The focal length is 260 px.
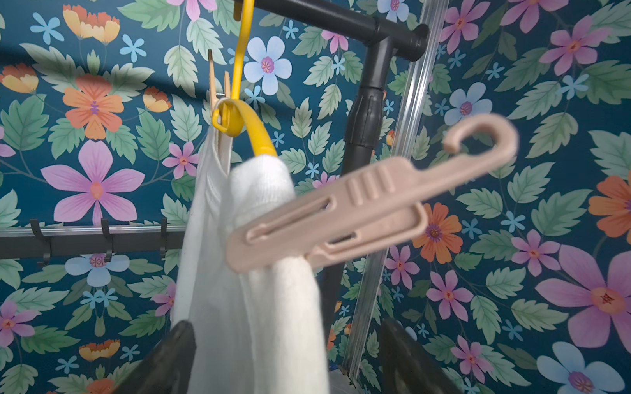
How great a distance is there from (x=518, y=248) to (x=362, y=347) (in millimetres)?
465

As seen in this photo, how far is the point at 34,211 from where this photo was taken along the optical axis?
1.089 ft

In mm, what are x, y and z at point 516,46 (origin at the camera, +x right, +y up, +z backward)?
(314, 224, -434)

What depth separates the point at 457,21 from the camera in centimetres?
51.2

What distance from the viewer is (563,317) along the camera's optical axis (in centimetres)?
39.6

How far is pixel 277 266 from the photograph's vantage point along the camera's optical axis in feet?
0.273

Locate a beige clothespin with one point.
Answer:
[214,91]

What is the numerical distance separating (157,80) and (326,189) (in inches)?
15.36

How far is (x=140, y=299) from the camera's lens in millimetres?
444

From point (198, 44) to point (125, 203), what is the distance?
253mm

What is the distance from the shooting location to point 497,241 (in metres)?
0.462

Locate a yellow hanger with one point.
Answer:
[245,42]

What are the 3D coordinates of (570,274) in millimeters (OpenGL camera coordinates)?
(338, -95, -389)

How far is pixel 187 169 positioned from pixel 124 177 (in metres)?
0.090

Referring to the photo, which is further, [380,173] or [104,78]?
[104,78]

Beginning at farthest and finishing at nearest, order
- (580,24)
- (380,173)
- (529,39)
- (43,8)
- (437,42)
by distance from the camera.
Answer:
(437,42) → (529,39) → (580,24) → (43,8) → (380,173)

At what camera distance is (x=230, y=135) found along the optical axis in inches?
6.86

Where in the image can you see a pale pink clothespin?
[335, 224]

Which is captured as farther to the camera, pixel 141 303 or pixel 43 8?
pixel 141 303

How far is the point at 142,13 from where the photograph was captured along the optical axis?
12.69 inches
